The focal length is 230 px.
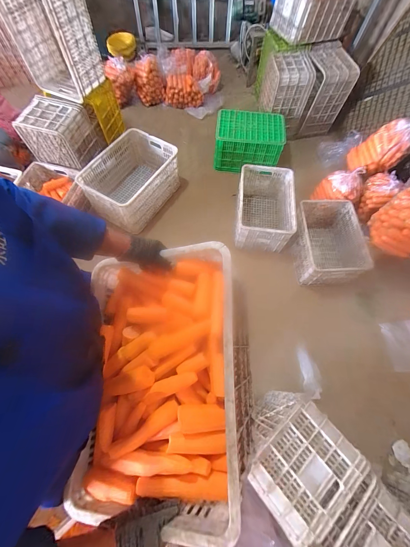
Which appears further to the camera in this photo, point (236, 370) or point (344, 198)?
point (344, 198)

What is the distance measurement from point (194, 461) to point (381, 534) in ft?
2.50

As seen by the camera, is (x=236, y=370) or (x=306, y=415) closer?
(x=236, y=370)

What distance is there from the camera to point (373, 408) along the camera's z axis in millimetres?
1319

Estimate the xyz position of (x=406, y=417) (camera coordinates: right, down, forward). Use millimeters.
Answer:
(1142, 820, 1324)

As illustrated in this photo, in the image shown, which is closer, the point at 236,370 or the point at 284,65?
the point at 236,370

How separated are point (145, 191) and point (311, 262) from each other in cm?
113.0

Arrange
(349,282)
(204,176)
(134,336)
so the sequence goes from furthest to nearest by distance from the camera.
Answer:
(204,176), (349,282), (134,336)

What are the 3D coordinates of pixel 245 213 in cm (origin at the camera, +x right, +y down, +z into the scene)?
(29.9, -44.3, 173.6)

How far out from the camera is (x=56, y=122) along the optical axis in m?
1.42

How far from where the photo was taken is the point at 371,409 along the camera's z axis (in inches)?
51.81

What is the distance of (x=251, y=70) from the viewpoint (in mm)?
2236

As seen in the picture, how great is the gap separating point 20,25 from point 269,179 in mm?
1764

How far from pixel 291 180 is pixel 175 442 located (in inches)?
63.83

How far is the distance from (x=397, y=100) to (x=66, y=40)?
2252mm

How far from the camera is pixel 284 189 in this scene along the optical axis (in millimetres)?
1694

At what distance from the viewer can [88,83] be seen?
1.49 m

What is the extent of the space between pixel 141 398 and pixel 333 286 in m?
1.53

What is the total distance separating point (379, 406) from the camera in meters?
1.34

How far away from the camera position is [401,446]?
4.021 feet

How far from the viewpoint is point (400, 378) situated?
1.45m

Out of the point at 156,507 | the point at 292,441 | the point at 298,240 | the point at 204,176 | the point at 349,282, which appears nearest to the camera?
the point at 156,507

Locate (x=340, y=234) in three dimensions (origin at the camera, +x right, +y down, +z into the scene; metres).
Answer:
(0.936, -0.268, 1.613)
